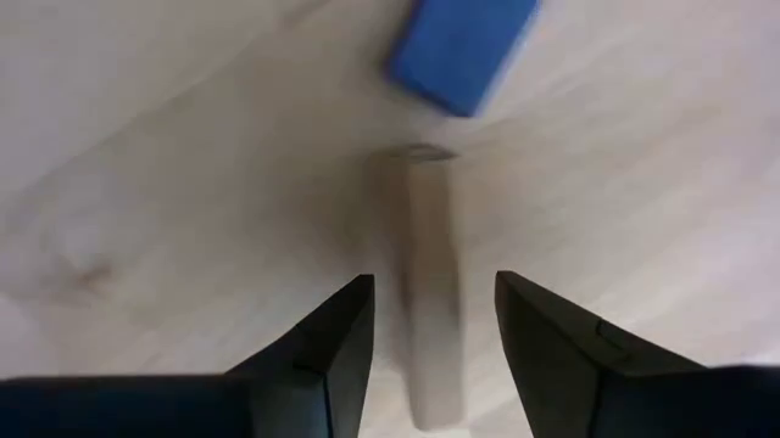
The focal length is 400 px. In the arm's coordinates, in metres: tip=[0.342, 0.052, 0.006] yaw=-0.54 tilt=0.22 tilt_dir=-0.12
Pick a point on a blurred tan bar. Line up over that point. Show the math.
Blurred tan bar: pixel (429, 268)
Where the gripper would land: (416, 269)
Offset right in the picture ≈ 0.004 m
Offset up in the picture ≈ 0.000 m
Picture right, in the arm's axes = (cos(yaw), sin(yaw)) = (cos(-0.54), sin(-0.54)) = (0.858, -0.514)
Picture up, in the arm's axes = (-sin(yaw), cos(yaw)) = (0.514, 0.858)
Move = offset right × picture right + offset up × picture up = 0.004 × (0.858, -0.514) + 0.000 × (0.514, 0.858) = (0.003, -0.002) m
New position = tip + move = (0.342, 0.052) + (0.003, -0.002) = (0.345, 0.050) m
Distance to move = √(0.003² + (-0.002)²) = 0.004 m
Lined up to begin with (within 0.02 m)? 0.004 < 0.02, so yes
